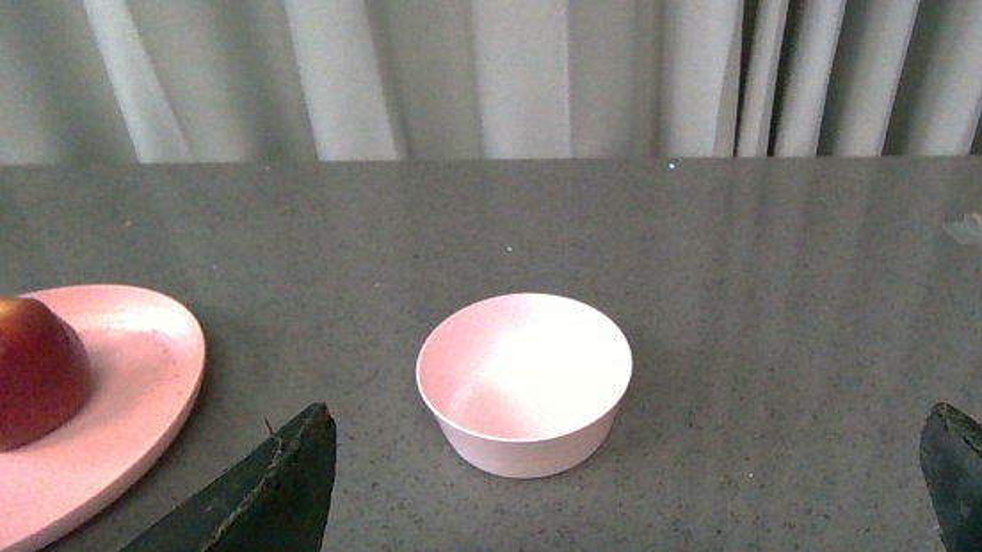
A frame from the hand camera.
Turning the photo upside down by spinning it 180 degrees, on which side would the apple at (45, 364) appear, right or left? Right
If a spotlight crossed the photo starting at the right edge, would it light the apple at (45, 364) after or before lighting the centre? After
